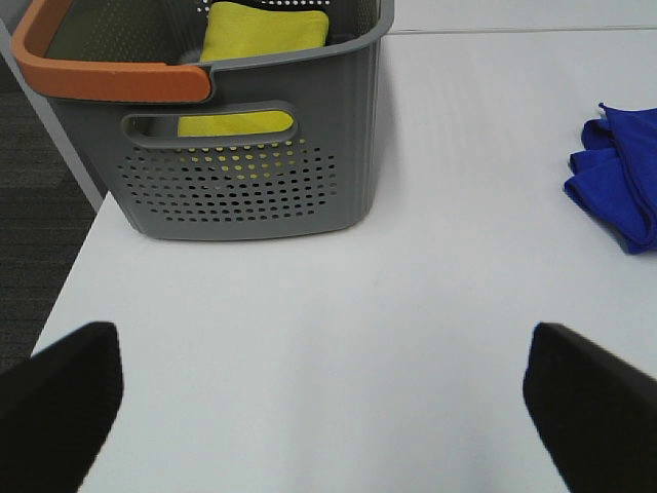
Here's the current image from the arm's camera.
<question>So how far is point (264, 365) from point (533, 190), in inches? Digits only.</question>
<answer>11.1</answer>
<question>In terms of distance from the camera, by what margin does point (380, 216) exceed point (264, 365), in inches? Digits only.</question>
<answer>3.1</answer>
<question>Depth estimate for point (131, 454), please. [inches] Digits only.</question>
<answer>13.7</answer>
